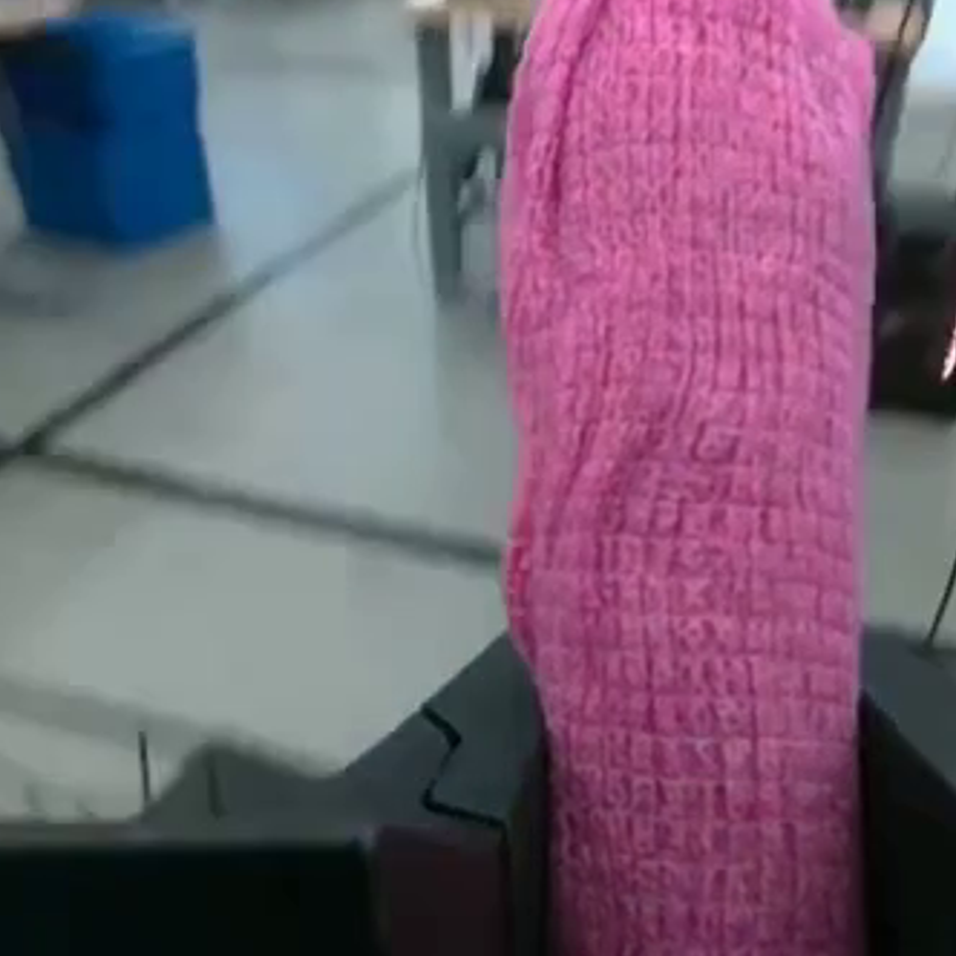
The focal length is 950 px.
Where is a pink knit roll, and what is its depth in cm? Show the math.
Pixel: (686, 251)
Endpoints: (522, 466), (856, 466)
Span in pixels = 856 − 522 = 334 px
Actual span ≈ 2.8 cm
Distance = focal length × actual span ÷ span in pixels = 950 × 2.8 ÷ 334 = 8.0 cm
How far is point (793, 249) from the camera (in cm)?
7.8
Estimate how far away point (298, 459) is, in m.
2.095
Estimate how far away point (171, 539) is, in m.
1.849
